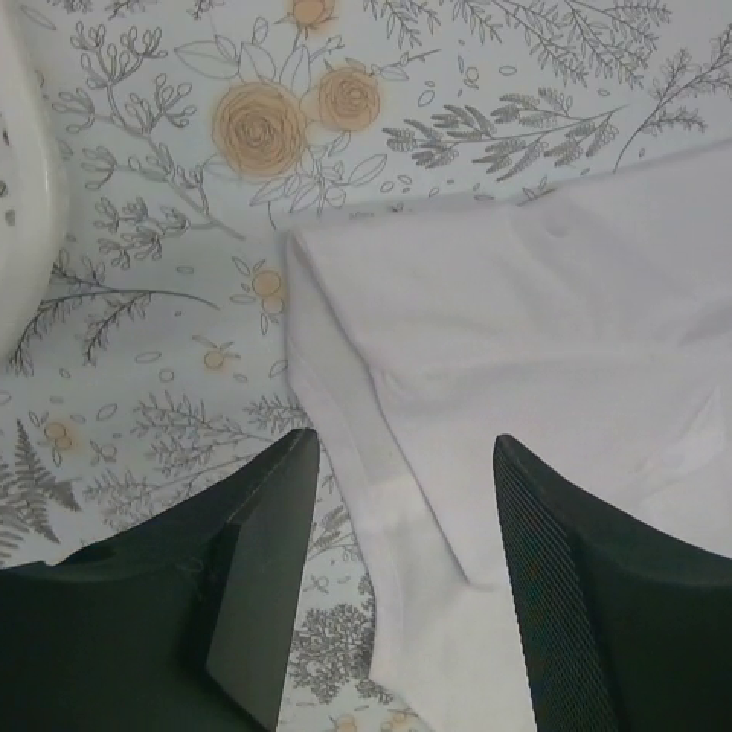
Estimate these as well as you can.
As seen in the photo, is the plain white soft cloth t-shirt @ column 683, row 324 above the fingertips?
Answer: Yes.
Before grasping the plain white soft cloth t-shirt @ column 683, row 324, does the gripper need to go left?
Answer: No
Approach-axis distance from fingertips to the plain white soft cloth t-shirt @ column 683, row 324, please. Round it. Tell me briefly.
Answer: Close to 13 cm.
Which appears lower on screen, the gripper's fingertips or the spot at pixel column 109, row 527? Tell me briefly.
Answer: In the picture, the spot at pixel column 109, row 527 appears lower than the gripper's fingertips.
